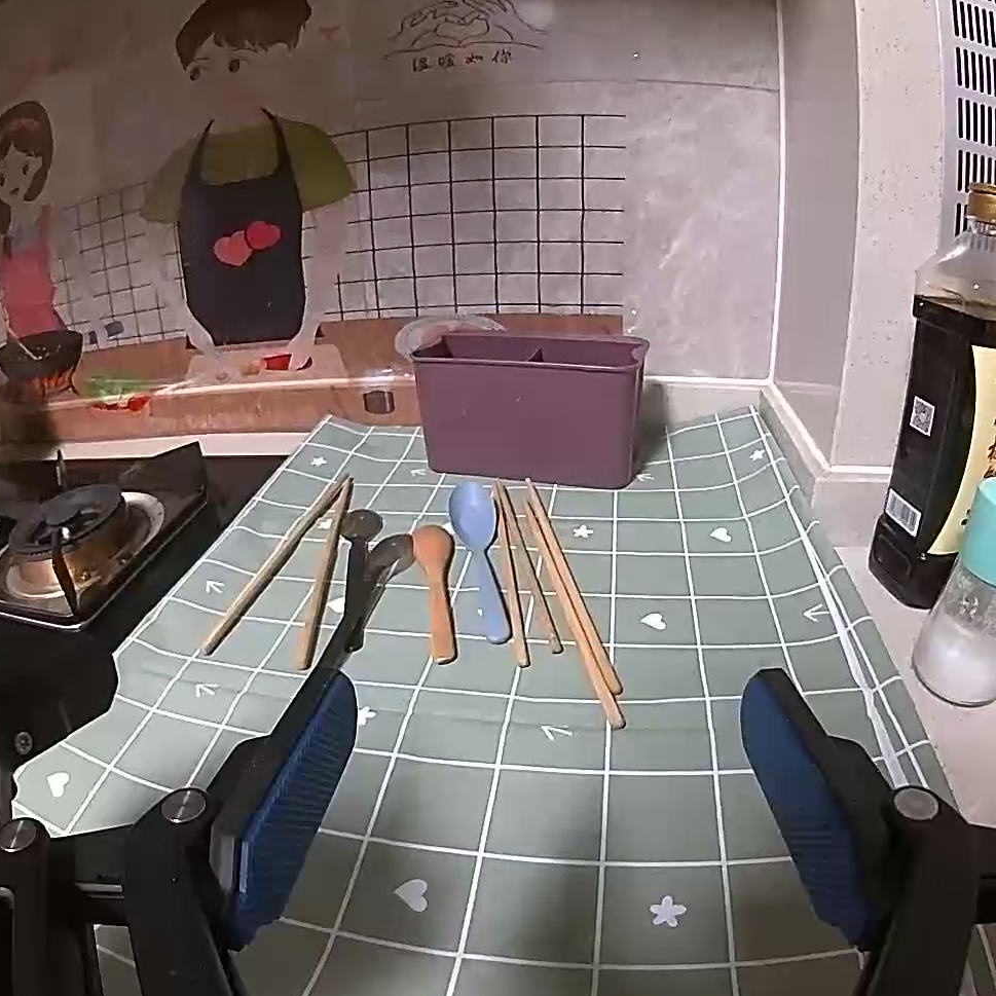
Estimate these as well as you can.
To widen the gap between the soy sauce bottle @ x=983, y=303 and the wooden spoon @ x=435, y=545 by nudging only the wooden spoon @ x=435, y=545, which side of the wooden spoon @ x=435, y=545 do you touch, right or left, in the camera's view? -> Right.
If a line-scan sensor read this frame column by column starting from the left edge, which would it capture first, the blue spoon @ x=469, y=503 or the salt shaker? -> The blue spoon.
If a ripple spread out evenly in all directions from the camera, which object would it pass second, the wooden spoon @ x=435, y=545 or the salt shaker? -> The wooden spoon.
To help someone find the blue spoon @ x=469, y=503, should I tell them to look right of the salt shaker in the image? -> No.
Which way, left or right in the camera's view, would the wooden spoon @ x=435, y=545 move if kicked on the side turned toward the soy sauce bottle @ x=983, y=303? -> Left.
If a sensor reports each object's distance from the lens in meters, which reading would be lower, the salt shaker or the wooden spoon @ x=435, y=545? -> The salt shaker.
